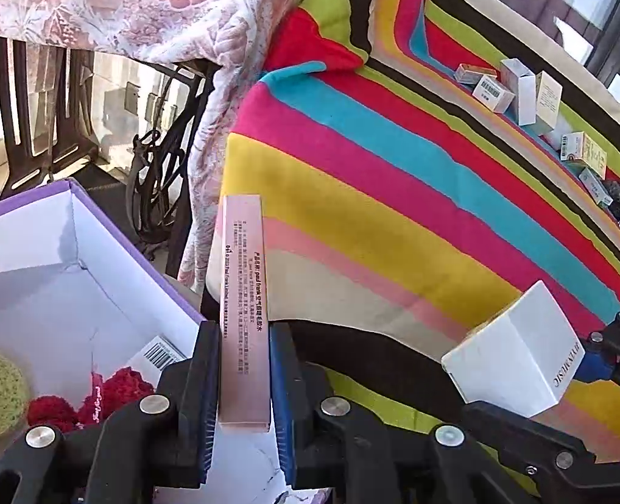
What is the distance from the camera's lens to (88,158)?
911 millimetres

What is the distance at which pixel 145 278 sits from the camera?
0.806 ft

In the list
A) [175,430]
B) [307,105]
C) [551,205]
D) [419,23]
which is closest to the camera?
[175,430]

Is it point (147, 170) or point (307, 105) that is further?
point (147, 170)

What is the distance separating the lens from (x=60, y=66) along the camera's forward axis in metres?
0.644

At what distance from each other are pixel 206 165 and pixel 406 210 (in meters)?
0.179

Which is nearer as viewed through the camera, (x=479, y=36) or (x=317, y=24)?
(x=317, y=24)

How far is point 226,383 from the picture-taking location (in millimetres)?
108

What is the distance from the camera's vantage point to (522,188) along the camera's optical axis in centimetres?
29.4

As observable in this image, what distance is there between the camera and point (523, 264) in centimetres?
20.4

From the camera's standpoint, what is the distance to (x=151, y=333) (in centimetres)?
29.3

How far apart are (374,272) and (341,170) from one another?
0.061 meters

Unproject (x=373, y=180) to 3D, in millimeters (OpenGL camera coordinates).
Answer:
(33, 36, -186)

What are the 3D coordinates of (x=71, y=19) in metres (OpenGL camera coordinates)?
(-0.213, 0.220, -0.247)

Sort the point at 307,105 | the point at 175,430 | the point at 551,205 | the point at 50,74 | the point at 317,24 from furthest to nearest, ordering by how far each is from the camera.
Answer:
1. the point at 50,74
2. the point at 551,205
3. the point at 317,24
4. the point at 307,105
5. the point at 175,430

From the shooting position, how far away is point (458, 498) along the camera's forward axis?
53 millimetres

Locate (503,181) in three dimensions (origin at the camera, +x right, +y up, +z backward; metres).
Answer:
(0.164, 0.055, -0.279)

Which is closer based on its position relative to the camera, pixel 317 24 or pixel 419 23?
pixel 317 24

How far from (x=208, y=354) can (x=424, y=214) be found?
0.437 feet

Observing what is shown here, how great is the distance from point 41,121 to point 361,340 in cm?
88.7

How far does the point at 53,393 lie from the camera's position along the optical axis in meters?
0.236

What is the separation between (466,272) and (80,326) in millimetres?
306

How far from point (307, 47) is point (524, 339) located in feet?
0.822
